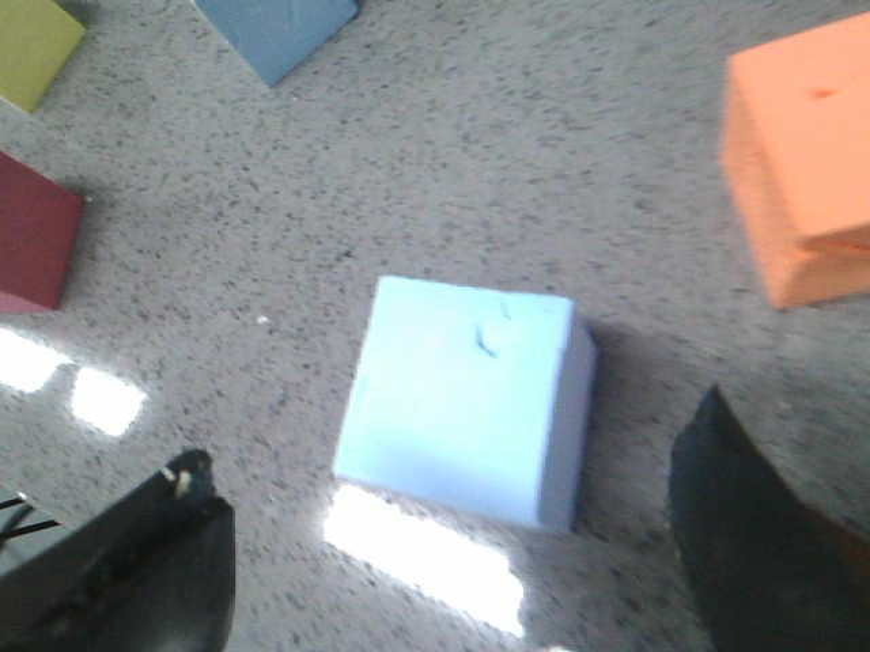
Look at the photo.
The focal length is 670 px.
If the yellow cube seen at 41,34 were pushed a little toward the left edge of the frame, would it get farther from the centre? yes
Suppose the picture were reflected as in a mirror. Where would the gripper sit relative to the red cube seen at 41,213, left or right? left
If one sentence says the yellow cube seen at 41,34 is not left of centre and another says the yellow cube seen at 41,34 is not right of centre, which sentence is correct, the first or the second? the second
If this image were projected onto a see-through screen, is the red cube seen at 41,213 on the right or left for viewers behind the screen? right
